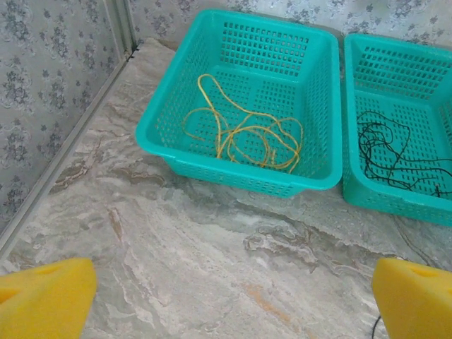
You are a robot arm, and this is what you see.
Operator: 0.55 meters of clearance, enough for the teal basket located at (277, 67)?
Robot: Yes.
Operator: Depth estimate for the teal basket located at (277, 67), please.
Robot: ~0.57 meters.
